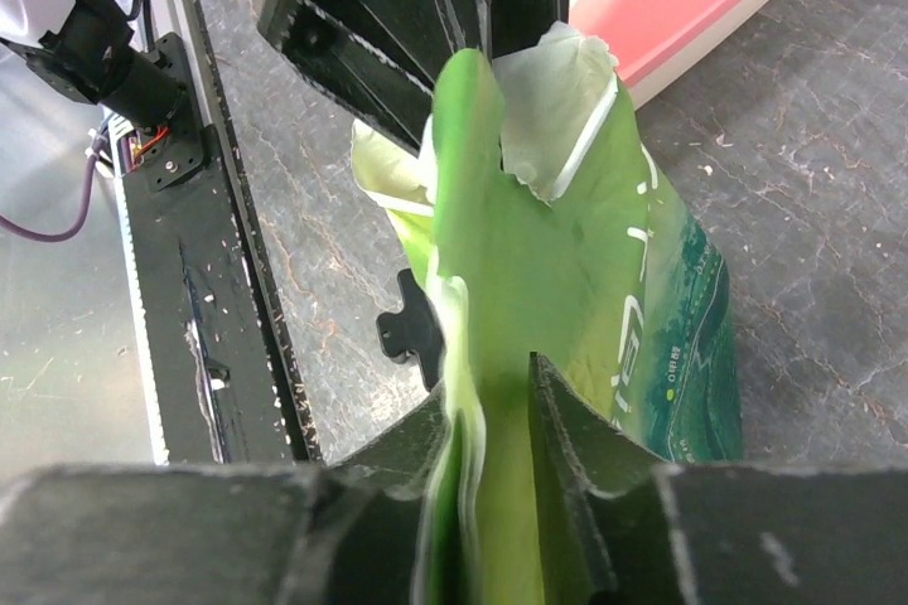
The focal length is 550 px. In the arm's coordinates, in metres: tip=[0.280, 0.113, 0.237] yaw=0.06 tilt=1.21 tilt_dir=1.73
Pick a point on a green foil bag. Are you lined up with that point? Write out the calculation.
Green foil bag: pixel (569, 267)
Going straight down, the gripper lands at: (502, 368)
Offset right in the image ≈ 0.018 m
Offset up in the image ≈ 0.033 m
Image right, in the arm's axes = (cos(yaw), sin(yaw)) = (cos(0.06), sin(0.06)) = (0.998, 0.060)
Image up, in the arm's axes = (-sin(yaw), cos(yaw)) = (-0.060, 0.998)
Move = offset right × image right + offset up × image up = 0.018 × (0.998, 0.060) + 0.033 × (-0.060, 0.998) = (0.016, 0.034) m
Target = tip + move = (0.280, 0.113) + (0.016, 0.034) = (0.296, 0.147) m
Length of the move = √(0.016² + 0.034²) = 0.038 m
Lined up (within 0.02 m)? 0.038 ≥ 0.02, so no
